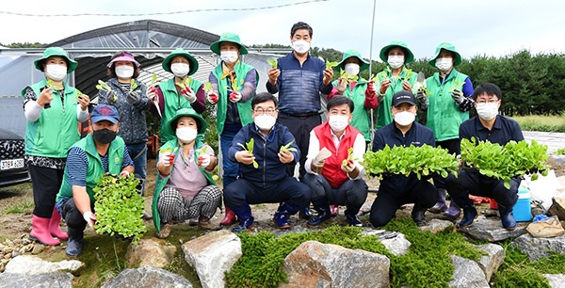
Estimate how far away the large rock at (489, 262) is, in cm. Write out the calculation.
Opposite edges: (489, 243), (489, 281)
Actual size ≈ 33.4 cm
Apparent size = 281 - 243 = 38 px
Focal length ≈ 450 px
Depth = focal length · actual size / apparent size = 450 · 33.4 / 38 = 395.5 cm
